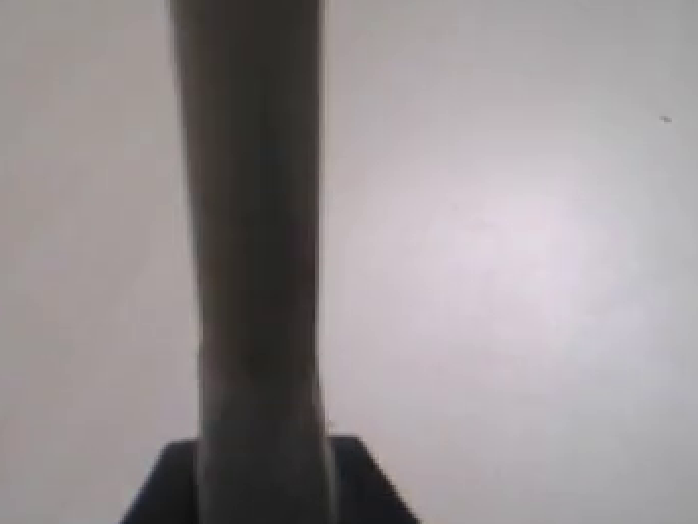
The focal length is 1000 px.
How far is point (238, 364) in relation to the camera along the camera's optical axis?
0.086m

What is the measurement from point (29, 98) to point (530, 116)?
0.262 metres

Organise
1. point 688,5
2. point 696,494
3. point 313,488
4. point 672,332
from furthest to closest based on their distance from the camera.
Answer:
1. point 688,5
2. point 672,332
3. point 696,494
4. point 313,488

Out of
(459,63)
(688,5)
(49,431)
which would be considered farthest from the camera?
(688,5)

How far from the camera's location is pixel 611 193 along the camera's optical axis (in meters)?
0.505

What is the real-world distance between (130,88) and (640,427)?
28.1 cm

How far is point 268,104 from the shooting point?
0.074 meters

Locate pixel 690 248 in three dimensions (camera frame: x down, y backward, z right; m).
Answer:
(-0.006, -0.481, 0.156)

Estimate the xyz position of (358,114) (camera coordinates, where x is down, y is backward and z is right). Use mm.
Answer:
(-76, -514, 5)

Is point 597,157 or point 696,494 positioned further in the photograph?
point 597,157

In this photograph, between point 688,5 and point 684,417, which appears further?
point 688,5

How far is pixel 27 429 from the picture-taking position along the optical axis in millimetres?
327

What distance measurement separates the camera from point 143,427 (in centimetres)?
33.9

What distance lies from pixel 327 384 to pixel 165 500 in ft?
0.910

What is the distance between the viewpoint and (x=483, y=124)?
532 millimetres

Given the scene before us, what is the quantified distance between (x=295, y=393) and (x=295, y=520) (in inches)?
0.47

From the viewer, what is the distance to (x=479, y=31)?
1.993 feet

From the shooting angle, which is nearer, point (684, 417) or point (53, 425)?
point (53, 425)

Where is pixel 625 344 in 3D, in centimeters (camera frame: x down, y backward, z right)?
(3.3, -42.5, 11.2)

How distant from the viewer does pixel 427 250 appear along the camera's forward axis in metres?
0.445

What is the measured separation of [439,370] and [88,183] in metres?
0.171

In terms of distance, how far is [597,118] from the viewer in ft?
1.825

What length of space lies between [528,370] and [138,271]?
0.159 m
